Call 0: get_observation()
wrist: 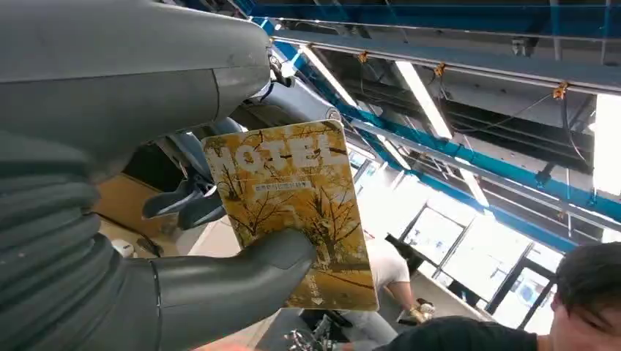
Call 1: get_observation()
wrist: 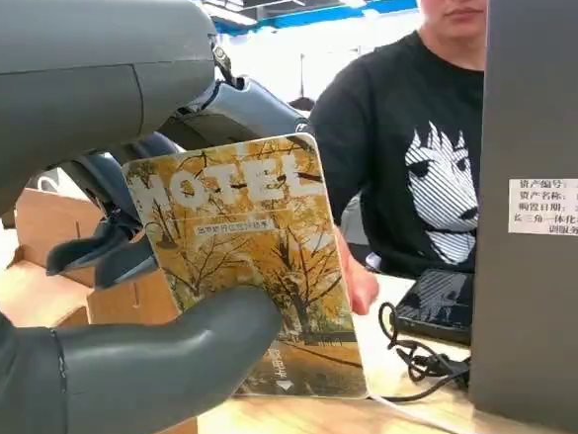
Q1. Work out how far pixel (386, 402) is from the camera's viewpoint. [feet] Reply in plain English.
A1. 0.9 ft, roughly.

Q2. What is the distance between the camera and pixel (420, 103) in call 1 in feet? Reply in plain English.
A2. That's 2.1 ft.

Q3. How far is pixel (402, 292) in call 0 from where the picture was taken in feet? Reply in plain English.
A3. Maybe 6.4 ft.

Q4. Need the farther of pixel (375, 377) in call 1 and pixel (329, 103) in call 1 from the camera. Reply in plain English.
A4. My answer is pixel (329, 103) in call 1.

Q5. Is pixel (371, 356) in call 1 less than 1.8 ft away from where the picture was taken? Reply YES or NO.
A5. YES

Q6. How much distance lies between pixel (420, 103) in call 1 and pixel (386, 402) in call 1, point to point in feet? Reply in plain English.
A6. Approximately 1.6 ft.

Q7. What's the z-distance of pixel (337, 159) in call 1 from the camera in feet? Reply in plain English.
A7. Close to 2.0 ft.

